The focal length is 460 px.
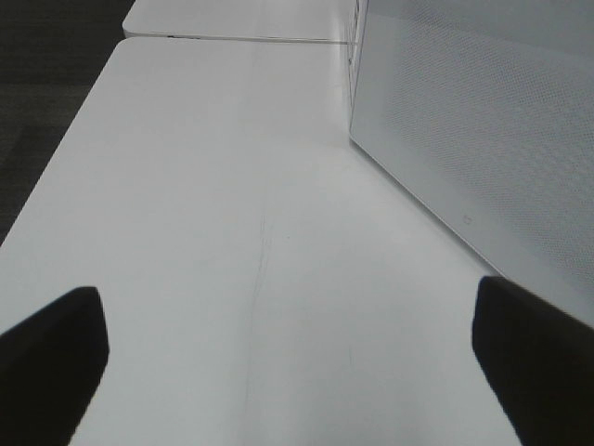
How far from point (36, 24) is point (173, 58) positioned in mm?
2515

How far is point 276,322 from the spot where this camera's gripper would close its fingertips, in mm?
291

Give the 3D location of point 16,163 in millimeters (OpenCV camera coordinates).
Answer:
(-1123, -156, 1863)

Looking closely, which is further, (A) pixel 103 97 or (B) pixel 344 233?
(A) pixel 103 97

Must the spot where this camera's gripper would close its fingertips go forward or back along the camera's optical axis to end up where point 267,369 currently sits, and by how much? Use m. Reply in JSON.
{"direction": "forward", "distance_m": 0.252}

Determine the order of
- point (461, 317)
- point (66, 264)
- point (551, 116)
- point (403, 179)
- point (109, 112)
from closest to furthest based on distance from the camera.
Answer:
1. point (551, 116)
2. point (461, 317)
3. point (66, 264)
4. point (403, 179)
5. point (109, 112)

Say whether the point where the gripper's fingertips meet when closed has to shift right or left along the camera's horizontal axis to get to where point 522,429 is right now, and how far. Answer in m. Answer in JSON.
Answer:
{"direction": "right", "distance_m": 0.050}

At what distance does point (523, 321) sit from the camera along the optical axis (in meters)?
0.100

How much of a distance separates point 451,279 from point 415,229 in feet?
0.214

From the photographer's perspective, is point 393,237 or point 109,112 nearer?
point 393,237

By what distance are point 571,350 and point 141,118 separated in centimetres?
59.3

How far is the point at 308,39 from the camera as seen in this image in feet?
2.428

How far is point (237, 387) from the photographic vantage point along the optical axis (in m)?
0.363

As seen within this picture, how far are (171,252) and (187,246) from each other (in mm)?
17

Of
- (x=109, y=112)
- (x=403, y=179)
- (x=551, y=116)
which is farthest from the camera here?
(x=109, y=112)

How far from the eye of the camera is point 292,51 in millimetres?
715

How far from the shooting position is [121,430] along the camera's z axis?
0.342m

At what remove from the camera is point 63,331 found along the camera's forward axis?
0.100 m

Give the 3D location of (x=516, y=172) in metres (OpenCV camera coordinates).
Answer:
(0.176, -0.024, 0.368)

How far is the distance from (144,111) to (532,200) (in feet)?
1.566

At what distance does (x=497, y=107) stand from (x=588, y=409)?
0.319m

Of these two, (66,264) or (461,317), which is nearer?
(461,317)

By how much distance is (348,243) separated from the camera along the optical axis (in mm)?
460

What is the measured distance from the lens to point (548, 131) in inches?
13.00

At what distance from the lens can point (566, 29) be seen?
0.291 m

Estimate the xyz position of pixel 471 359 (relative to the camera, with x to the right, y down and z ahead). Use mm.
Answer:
(144, 128, 379)

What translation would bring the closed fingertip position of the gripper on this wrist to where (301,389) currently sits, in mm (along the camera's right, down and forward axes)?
(5, 115, 241)
